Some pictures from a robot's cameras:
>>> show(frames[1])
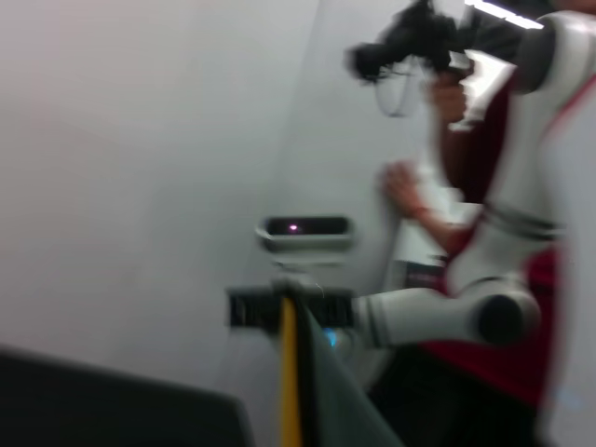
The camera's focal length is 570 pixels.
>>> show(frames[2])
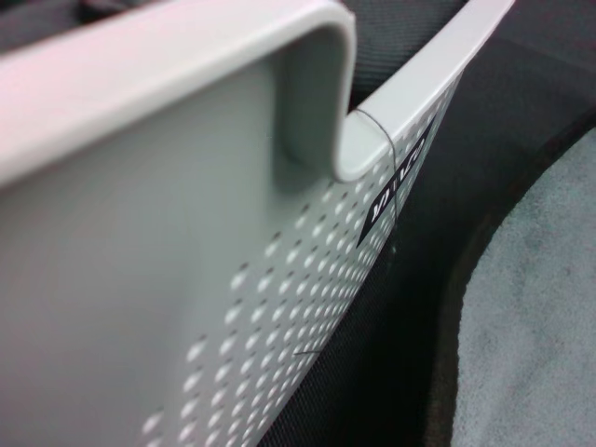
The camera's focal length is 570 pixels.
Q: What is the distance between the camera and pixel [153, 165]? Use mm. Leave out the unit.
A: 57
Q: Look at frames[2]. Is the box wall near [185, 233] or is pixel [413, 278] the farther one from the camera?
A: pixel [413, 278]
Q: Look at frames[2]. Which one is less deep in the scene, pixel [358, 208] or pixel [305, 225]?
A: pixel [305, 225]
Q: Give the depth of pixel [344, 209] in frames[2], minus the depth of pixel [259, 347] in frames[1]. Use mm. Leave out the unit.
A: -821
